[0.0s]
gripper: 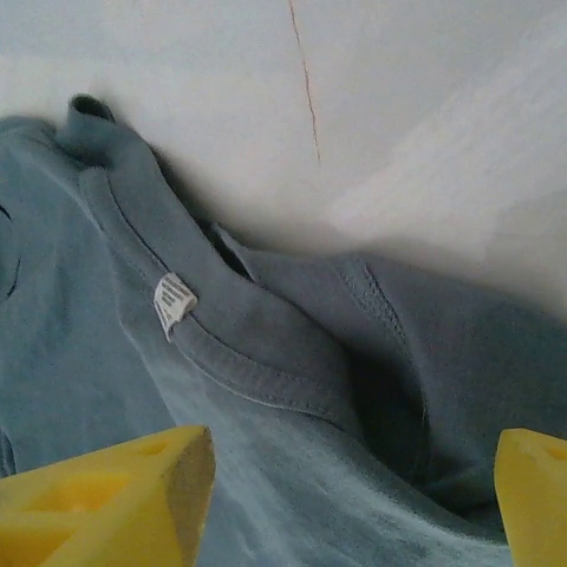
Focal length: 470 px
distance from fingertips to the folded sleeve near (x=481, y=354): 49 mm
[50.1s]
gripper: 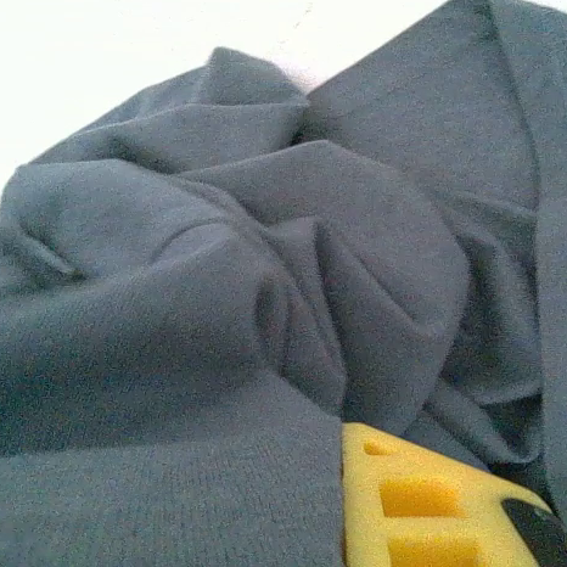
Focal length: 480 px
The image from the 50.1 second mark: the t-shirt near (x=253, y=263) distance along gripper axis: 36 mm
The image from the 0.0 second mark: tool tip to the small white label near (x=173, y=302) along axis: 74 mm
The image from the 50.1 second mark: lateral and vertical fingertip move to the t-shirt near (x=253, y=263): 21 mm to the left, 23 mm up
